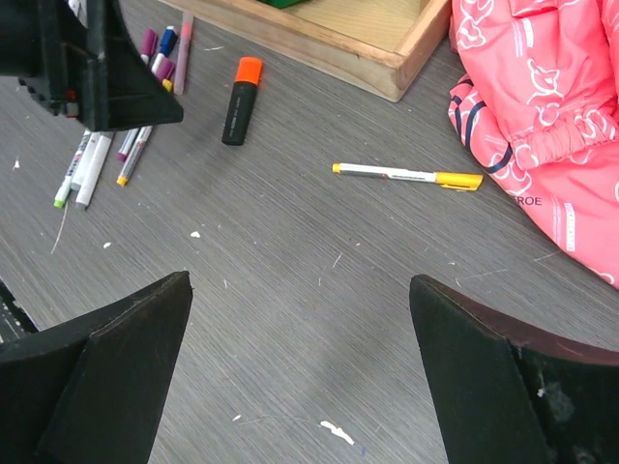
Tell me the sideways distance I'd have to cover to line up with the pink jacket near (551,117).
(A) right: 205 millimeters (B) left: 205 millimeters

(A)

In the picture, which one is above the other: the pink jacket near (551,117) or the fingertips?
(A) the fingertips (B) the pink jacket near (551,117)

(B)

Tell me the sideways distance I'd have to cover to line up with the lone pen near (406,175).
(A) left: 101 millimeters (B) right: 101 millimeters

(B)

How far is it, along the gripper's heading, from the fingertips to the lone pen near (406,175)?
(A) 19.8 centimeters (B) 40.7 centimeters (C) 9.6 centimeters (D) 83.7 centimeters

(A)

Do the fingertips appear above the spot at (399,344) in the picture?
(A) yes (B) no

(A)

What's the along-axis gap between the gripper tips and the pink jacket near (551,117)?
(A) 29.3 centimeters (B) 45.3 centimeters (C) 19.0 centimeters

(C)

